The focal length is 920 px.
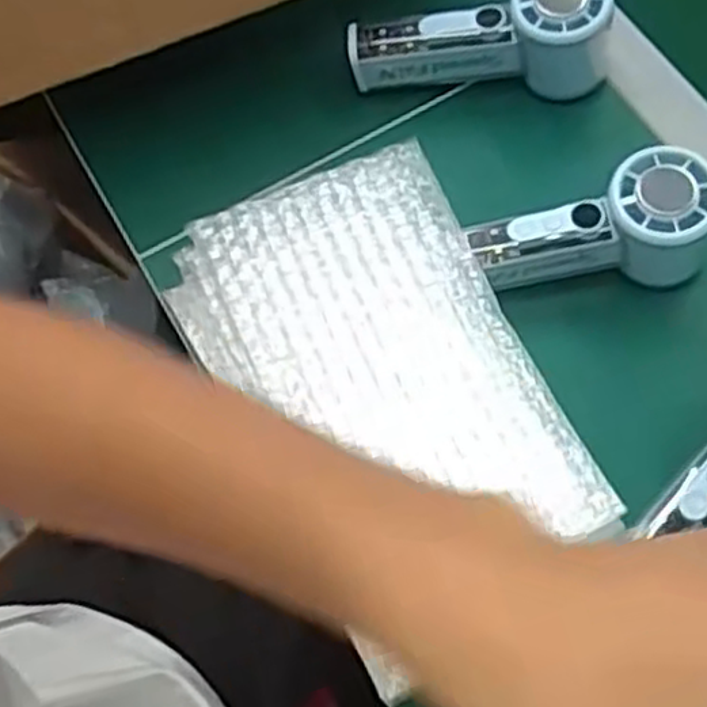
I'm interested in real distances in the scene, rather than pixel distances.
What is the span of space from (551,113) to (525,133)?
0.021 meters

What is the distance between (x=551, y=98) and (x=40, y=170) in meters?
0.605

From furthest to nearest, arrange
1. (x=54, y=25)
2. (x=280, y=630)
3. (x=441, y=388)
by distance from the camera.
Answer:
(x=280, y=630)
(x=54, y=25)
(x=441, y=388)

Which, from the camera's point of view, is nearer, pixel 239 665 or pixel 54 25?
pixel 54 25

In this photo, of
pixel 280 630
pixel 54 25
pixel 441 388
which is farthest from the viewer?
pixel 280 630

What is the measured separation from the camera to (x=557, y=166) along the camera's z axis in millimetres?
578

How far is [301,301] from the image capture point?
1.486 ft

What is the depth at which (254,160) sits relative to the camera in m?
0.628

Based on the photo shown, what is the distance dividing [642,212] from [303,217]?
0.557 feet

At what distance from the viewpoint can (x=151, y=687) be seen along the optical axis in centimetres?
48.2

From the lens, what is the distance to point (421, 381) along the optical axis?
1.434 feet

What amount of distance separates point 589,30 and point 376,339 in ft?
0.712

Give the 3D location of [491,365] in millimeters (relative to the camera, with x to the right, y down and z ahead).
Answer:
(66, 5, 431)

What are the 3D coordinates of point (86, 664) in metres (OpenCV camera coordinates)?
(-0.137, 0.162, 0.508)

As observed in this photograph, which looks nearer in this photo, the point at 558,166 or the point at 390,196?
the point at 390,196

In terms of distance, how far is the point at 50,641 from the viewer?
511 millimetres

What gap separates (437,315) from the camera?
1.466 feet

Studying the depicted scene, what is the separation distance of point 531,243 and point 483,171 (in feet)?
0.438

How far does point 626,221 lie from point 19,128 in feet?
2.471

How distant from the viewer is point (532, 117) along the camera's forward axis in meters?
0.563

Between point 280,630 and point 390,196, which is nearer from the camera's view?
point 390,196

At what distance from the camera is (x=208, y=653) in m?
0.572

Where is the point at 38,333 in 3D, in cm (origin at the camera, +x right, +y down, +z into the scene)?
(-9.8, -0.7, 30.7)
